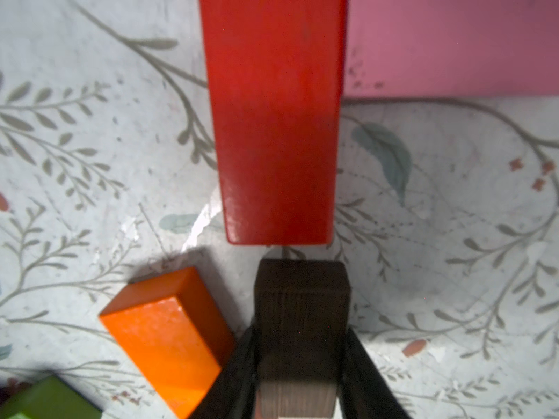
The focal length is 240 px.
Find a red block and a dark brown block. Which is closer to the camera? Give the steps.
Red block: at (273, 42), depth ≈ 4.8 cm
Dark brown block: at (303, 290), depth ≈ 6.8 cm
Depths: 4.8 < 6.8
Closer: red block
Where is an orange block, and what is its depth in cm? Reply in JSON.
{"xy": [163, 319], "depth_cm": 7.1}
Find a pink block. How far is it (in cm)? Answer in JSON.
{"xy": [421, 47], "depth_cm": 4.7}
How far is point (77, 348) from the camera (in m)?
0.099
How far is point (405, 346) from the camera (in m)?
0.098
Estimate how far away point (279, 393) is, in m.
0.083
